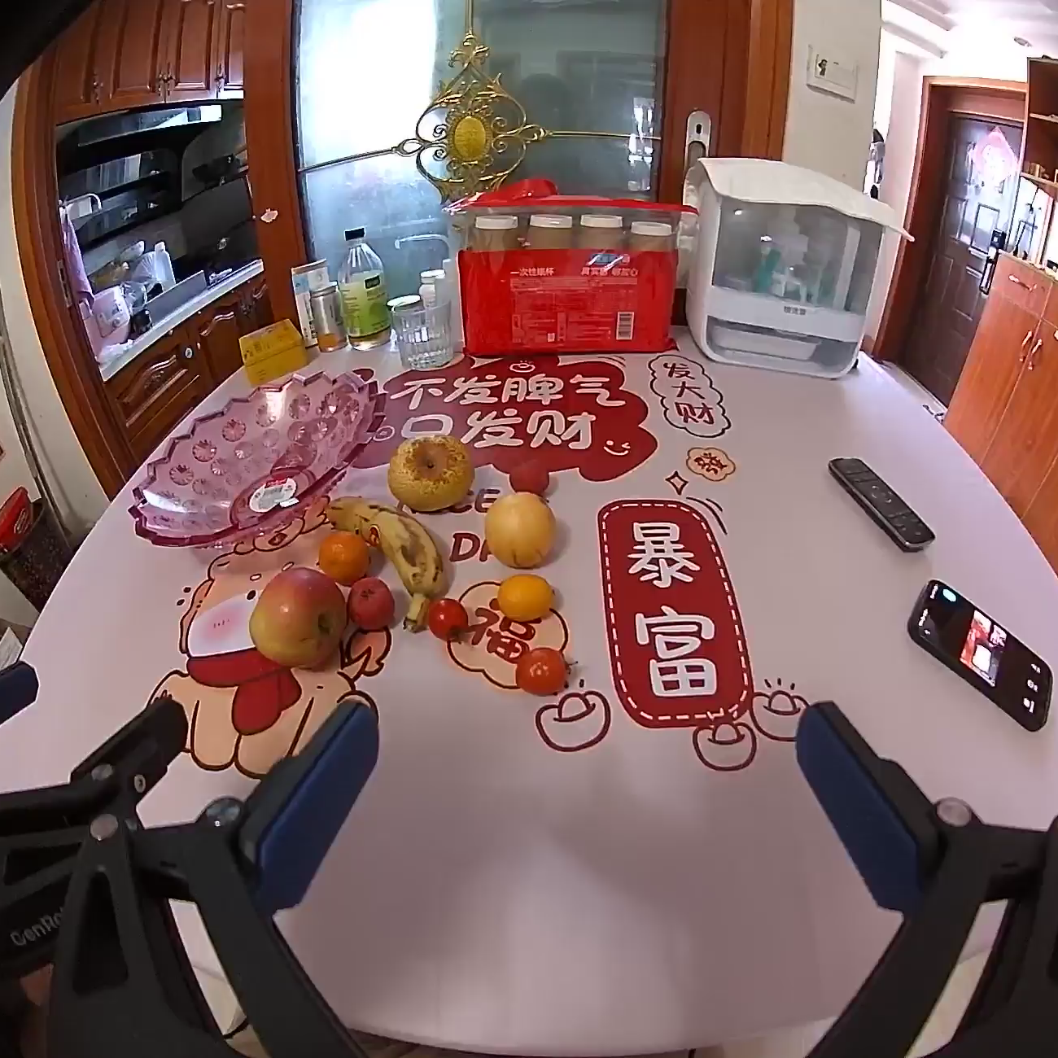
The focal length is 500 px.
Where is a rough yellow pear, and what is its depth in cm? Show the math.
Location: (430, 472)
Edges: (431, 436), (431, 511)
Span in the image = 511 - 436 = 75 px
Physical span ≈ 6.1 cm
Distance from the camera = focal length × physical span / span in the image = 500 × 6.1 / 75 = 40.7 cm
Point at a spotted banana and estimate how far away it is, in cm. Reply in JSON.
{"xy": [401, 541], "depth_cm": 33.9}
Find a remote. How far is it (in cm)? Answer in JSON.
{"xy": [880, 504], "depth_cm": 41.2}
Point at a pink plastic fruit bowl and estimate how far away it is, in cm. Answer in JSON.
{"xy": [203, 463], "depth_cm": 40.5}
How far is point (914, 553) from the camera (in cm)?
39.3
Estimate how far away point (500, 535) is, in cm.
34.0
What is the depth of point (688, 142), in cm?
54.6
